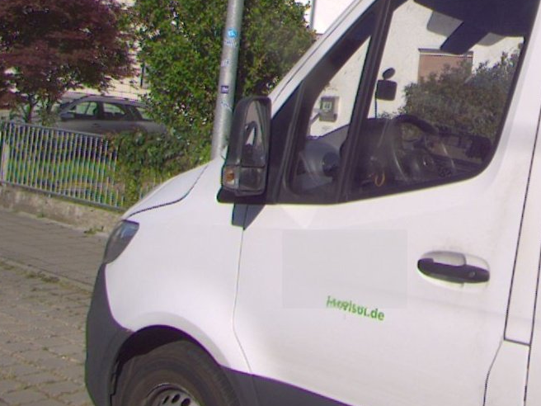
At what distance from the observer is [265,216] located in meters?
2.82

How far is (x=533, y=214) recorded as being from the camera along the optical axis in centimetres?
209

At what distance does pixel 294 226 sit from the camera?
8.82 ft

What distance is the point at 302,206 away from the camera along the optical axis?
8.87 feet

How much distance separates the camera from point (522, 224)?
2108 mm

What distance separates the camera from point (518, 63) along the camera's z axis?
7.16 feet

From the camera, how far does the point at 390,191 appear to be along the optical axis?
2536 mm

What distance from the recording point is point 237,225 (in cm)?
289

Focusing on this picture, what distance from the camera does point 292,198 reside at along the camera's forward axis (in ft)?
9.01
